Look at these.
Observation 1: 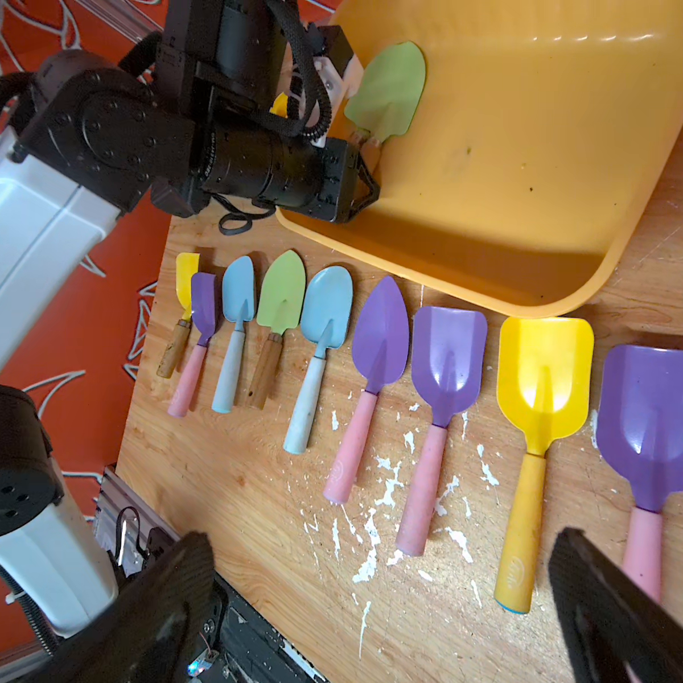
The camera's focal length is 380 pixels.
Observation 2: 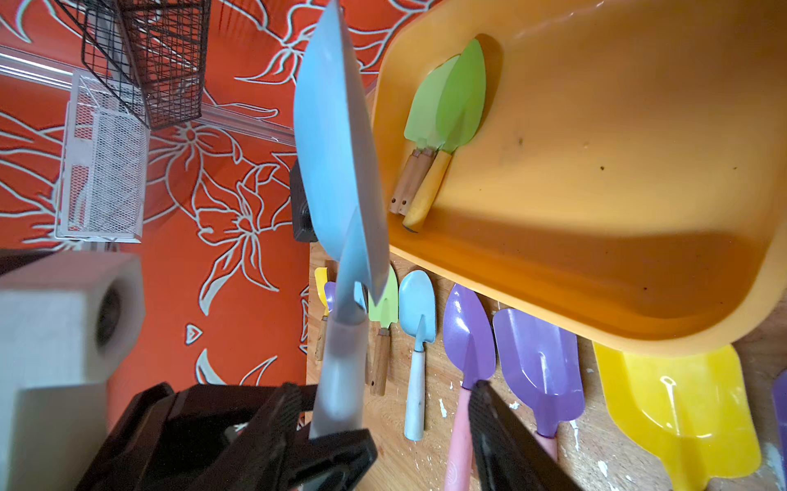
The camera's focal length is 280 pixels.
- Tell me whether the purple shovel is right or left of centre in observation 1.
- Right.
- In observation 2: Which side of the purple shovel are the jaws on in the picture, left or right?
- Left.
